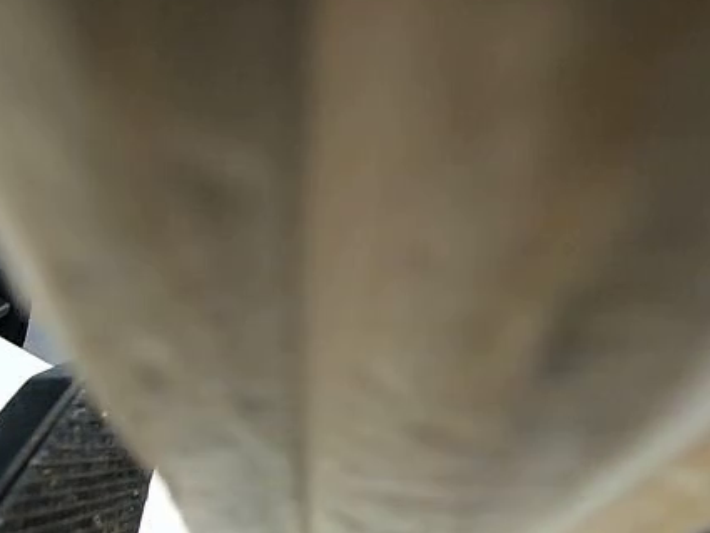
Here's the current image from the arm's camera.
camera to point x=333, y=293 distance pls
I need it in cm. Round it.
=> 5 centimeters
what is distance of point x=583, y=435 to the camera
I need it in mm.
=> 52 millimeters
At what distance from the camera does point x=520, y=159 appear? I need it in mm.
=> 50 millimeters
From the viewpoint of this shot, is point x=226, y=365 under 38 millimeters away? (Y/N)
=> N
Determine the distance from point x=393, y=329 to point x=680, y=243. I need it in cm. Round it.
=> 3 centimeters
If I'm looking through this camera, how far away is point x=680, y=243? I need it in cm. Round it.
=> 5 centimeters
